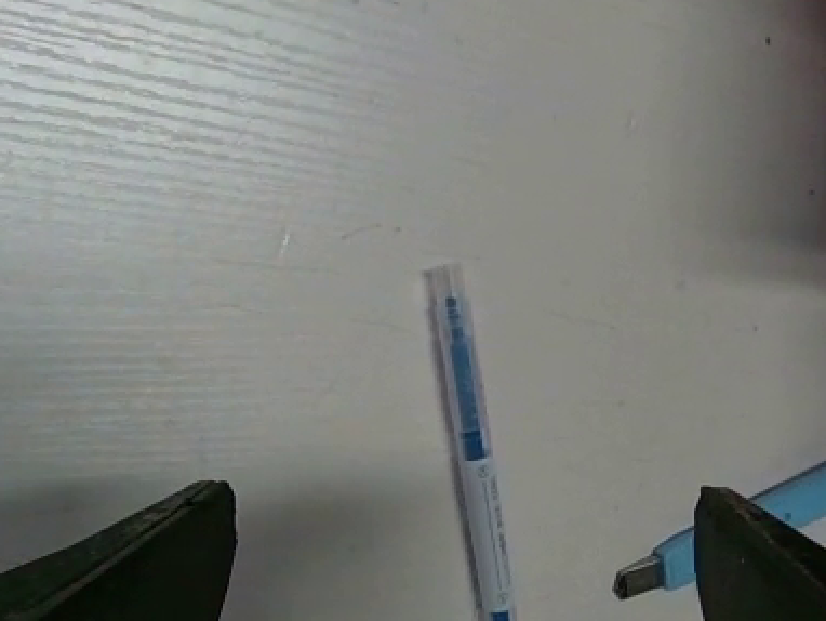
In the pointing direction, the distance still to close between the jaws and the blue pen at x=446, y=280 is 9 centimeters.
